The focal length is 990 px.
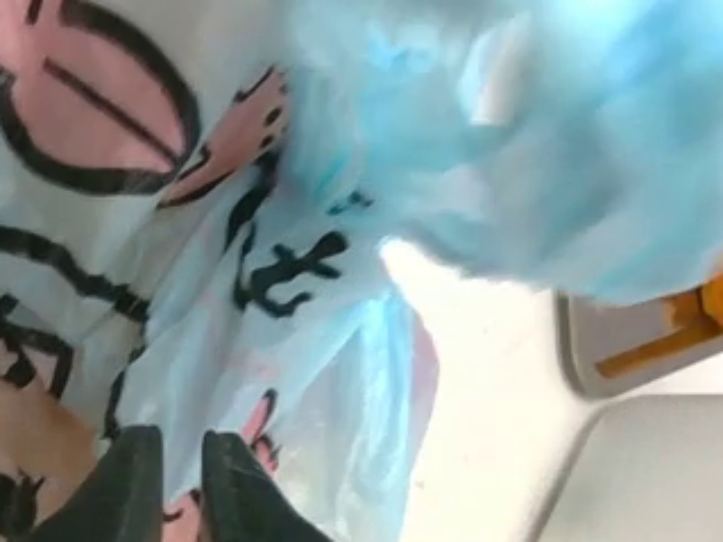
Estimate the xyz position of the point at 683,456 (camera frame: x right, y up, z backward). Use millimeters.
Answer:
(156, -93, -512)

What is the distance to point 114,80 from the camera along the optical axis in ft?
0.544

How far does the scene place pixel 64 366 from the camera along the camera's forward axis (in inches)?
6.78

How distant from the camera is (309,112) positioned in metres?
0.152

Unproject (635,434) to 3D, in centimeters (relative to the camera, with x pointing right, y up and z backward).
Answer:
(14.2, -8.7, -54.7)

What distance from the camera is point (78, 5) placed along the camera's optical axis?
0.167 metres

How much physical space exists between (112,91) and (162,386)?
0.051 m

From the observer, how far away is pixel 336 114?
14.9 centimetres

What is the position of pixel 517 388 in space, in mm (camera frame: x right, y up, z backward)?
(79, -62, -529)

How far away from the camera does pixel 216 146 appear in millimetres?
163

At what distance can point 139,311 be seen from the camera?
16.6 cm

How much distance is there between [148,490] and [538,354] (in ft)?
1.450

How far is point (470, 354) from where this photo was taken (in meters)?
0.499

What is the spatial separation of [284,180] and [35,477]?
73 mm

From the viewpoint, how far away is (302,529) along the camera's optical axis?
9.9cm

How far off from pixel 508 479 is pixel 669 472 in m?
0.076
